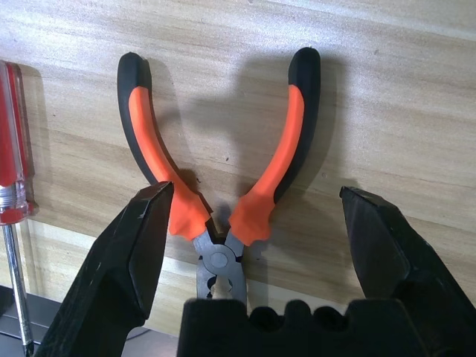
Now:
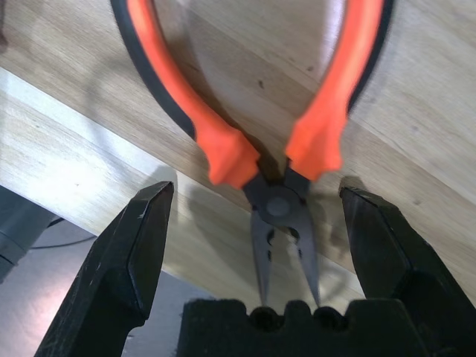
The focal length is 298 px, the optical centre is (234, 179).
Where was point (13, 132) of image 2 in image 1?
[54, 261]
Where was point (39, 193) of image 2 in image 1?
hidden
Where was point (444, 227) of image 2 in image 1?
hidden
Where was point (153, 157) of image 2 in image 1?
hidden
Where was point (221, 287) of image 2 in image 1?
hidden
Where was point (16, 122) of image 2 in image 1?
[54, 254]
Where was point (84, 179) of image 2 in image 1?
hidden
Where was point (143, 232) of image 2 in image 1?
on the gripper
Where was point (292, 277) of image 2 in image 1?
hidden
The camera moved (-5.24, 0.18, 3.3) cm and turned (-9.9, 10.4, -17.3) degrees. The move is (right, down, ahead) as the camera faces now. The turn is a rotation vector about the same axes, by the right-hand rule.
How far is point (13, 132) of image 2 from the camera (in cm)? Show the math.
In image 1: (54, 261)
Lens distortion: small
Without the rotation = (54, 261) rotated by (9.9, -10.4, 17.3) degrees = (-36, 144)
Parallax in x = -36 - 13 = -49 px
Pixels from centre = -36 - 234 = -270 px
Depth = (focal length × move right - pixels from centre × move ahead) / parallax = (298 × (-5.24) - (-270) × 3.3) / (-49) = (-1561.52 - (-891)) / (-49) = -670.52 / (-49) = 13.7 cm
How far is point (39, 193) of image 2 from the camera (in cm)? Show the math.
In image 1: hidden, so can't triangulate
Estimated depth ≈ 14.3 cm
